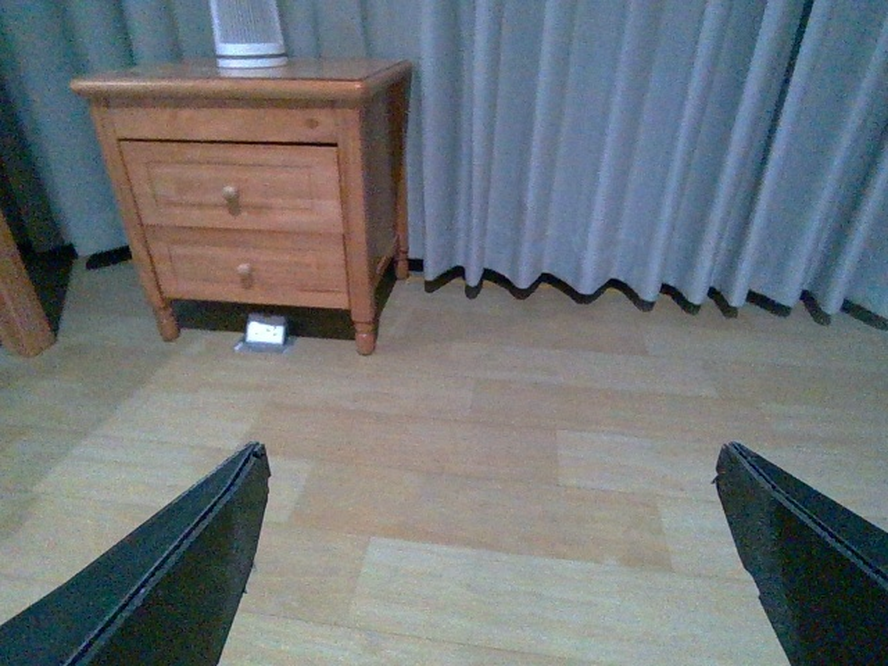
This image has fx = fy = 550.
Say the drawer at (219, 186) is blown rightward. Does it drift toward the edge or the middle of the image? The middle
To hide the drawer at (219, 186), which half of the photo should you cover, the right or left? Left
